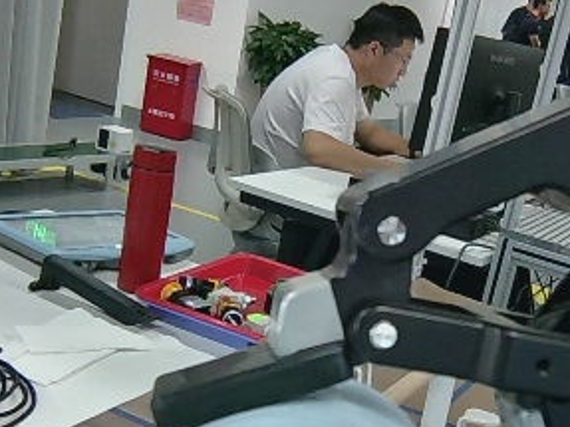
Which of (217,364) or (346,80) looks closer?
(217,364)

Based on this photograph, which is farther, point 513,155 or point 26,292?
point 26,292

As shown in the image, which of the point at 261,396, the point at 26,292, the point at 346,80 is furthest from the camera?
the point at 346,80

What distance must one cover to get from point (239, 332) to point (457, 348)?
1.077 m

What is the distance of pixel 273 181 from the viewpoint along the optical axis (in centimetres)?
230.8

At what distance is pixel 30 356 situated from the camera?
1127 mm

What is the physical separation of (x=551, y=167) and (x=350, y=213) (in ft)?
0.127

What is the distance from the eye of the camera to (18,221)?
1519mm

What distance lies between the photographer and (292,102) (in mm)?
2769

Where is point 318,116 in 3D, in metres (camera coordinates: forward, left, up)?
(2.680, -0.099, 0.280)

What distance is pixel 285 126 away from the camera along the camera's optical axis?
9.128 ft

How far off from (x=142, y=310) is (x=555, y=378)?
1.137 m

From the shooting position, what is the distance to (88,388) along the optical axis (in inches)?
42.13

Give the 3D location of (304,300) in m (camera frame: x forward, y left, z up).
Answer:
(0.168, -0.004, -0.016)

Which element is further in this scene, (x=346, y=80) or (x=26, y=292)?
(x=346, y=80)

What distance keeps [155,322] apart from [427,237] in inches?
44.86

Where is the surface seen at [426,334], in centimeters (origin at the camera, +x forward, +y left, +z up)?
(16.6, -2.6, -2.2)

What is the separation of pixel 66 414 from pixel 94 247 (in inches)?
19.06

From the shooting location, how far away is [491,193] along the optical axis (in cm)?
16.9

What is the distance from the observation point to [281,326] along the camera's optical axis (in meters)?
0.169

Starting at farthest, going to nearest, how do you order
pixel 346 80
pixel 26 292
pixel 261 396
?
1. pixel 346 80
2. pixel 26 292
3. pixel 261 396

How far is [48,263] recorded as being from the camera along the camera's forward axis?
1.349 metres
